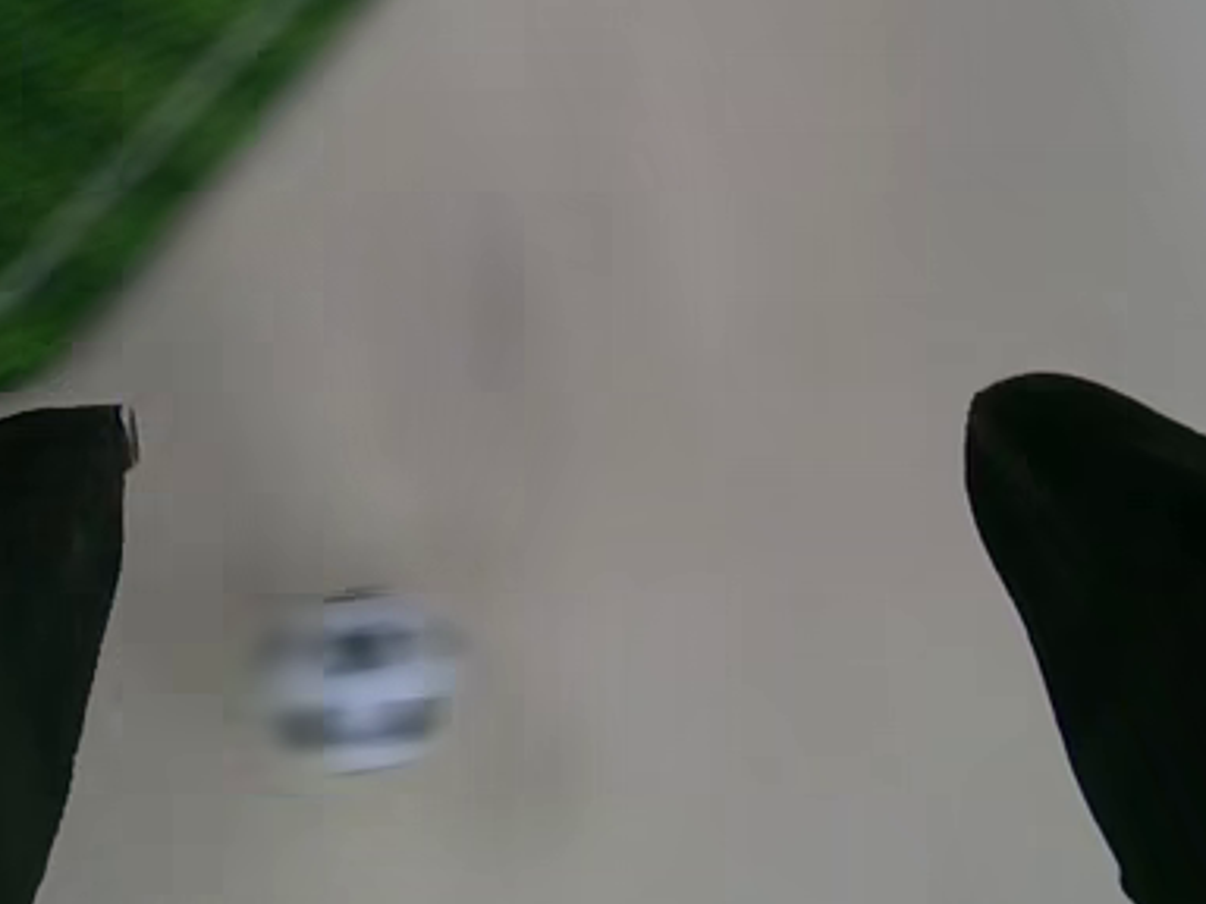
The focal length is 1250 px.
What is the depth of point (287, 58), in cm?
23.1
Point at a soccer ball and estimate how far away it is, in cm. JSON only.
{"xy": [359, 663], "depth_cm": 16.5}
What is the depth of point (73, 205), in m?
0.21
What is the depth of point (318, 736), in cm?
15.5
